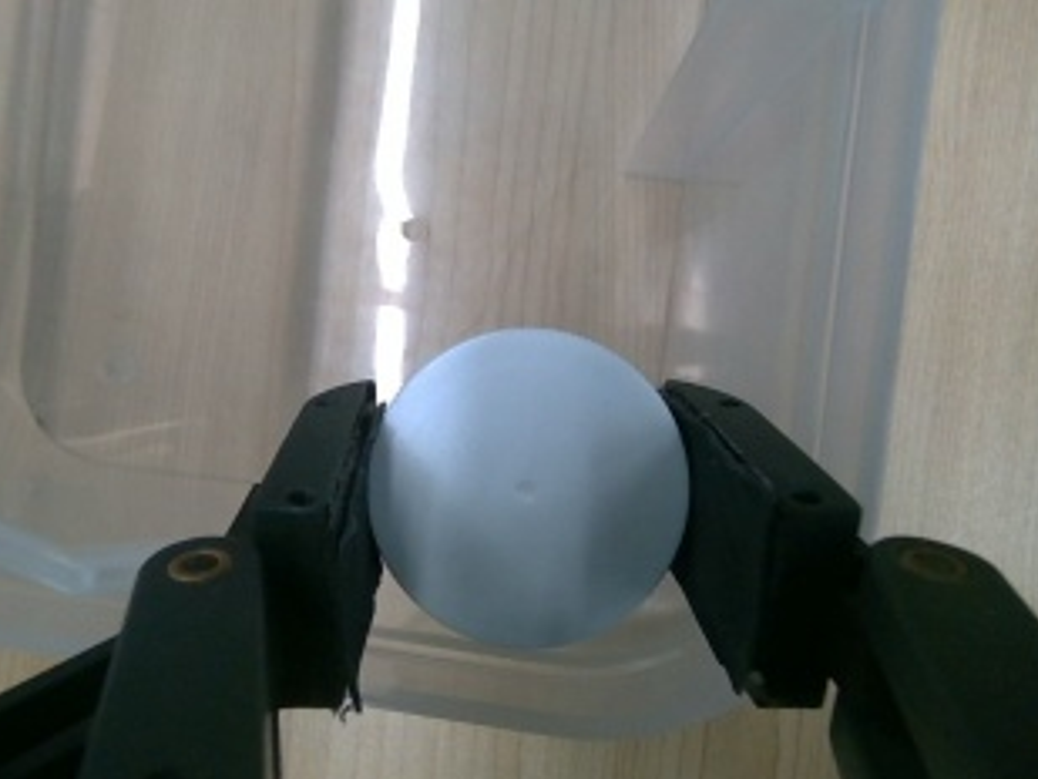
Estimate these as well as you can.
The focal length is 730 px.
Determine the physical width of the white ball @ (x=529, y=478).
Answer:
3.9 cm
